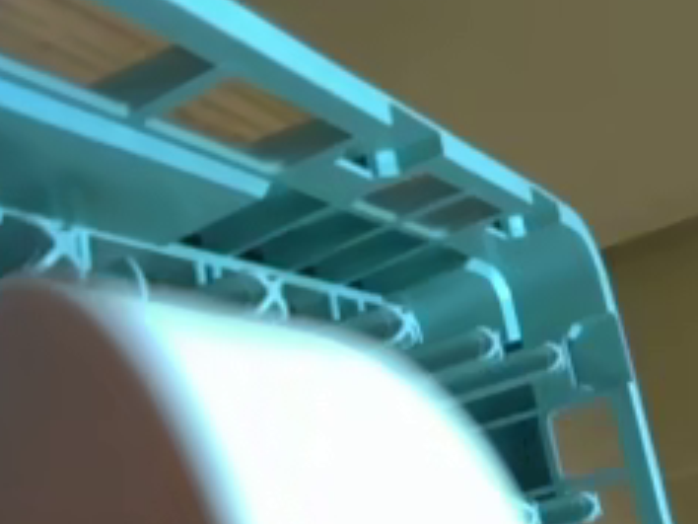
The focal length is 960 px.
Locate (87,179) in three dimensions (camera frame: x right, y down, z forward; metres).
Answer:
(-0.061, -0.019, 0.246)

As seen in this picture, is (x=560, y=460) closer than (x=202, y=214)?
No

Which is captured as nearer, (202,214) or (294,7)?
(202,214)

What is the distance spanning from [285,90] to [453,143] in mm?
75

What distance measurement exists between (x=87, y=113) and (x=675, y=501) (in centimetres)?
57.2

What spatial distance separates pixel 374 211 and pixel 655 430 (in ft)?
1.503

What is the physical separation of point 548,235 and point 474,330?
4.7cm

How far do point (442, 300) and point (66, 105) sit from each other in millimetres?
205

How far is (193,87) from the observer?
22.1 cm

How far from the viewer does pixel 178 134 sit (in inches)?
9.62

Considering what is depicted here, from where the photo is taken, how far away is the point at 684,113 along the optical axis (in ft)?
1.733

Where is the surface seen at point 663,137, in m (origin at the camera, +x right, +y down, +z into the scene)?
(0.186, -0.074, 0.551)

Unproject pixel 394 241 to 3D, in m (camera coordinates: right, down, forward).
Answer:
(0.017, -0.007, 0.345)

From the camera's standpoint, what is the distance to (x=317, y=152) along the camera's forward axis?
26.5cm

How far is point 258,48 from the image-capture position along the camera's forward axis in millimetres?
216

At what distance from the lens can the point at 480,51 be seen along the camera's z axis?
443 mm

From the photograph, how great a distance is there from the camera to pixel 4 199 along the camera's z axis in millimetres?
249

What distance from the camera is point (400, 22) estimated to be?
415mm

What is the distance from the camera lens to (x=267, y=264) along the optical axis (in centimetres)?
33.8

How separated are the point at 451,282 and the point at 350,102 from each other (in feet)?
0.515
